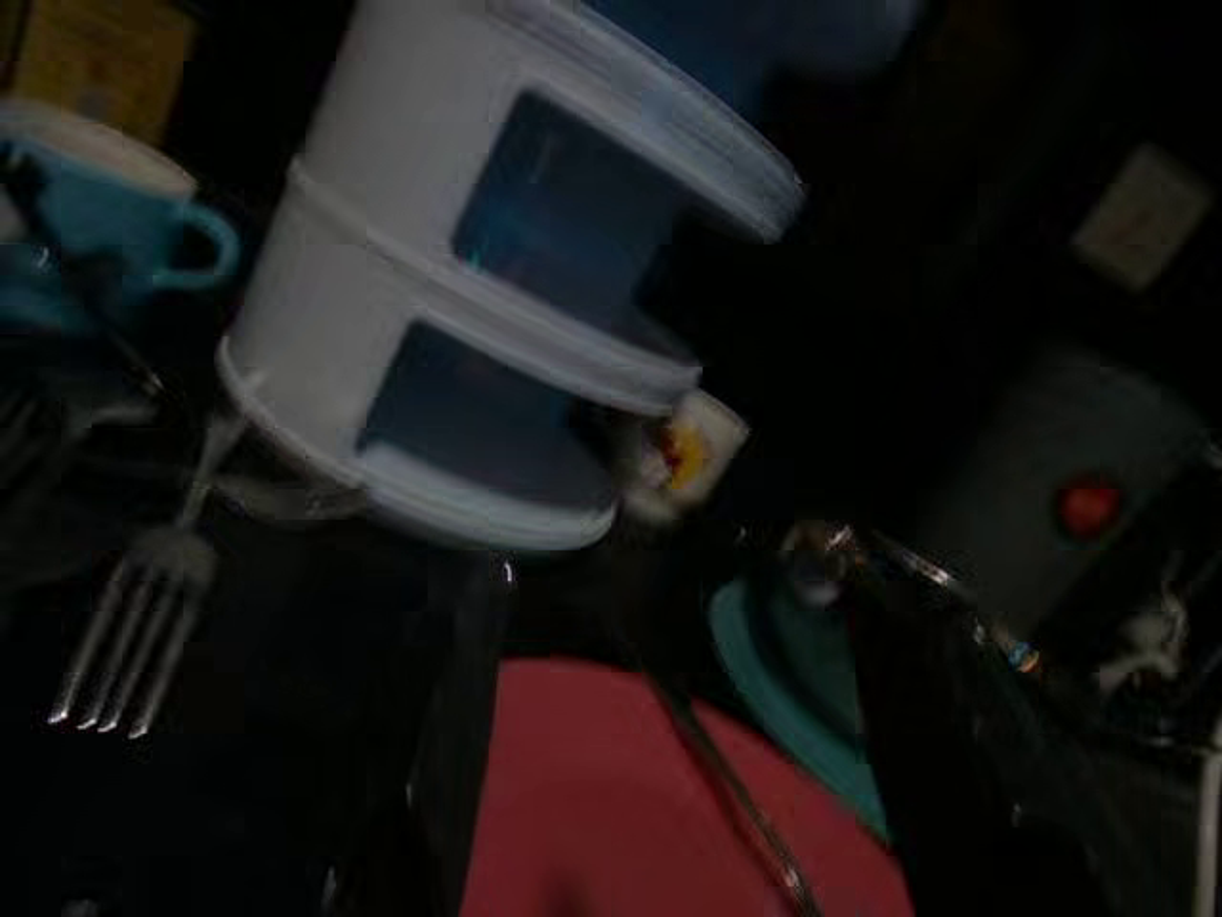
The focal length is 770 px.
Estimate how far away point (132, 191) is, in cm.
33.3
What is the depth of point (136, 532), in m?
0.249
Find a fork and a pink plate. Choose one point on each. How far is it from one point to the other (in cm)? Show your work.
Fork: at (155, 593), depth ≈ 22.6 cm
Pink plate: at (604, 822), depth ≈ 23.6 cm
Gap in the image plane ≈ 15.1 cm
Depth gap = 23.6 - 22.6 = 1.0 cm
Straight-line distance = √(gap in the image plane² + depth gap²) = √(15.1² + 1.0²) = 15.1 cm
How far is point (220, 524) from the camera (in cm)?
28.1
